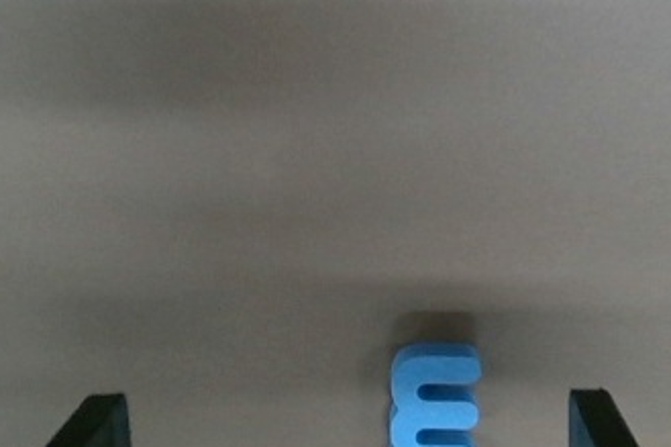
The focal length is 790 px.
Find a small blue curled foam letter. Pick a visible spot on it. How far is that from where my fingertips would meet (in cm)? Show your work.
Where the fingertips would meet: at (350, 407), depth: about 16.4 cm
Small blue curled foam letter: at (435, 411), depth: about 21.0 cm
Ahead = object depth - fingertip depth = 21.0 - 16.4 = 4.6 cm
Right of the fingertips: about 2.0 cm
Down from the fingertips: about 1.8 cm
Straight-line distance = sqrt(ahead^2 + right^2 + down^2) = sqrt(4.6^2 + 2.0^2 + 1.8^2) = 5.3 cm
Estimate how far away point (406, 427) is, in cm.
21.1
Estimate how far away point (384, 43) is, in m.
0.203
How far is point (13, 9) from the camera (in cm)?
19.9
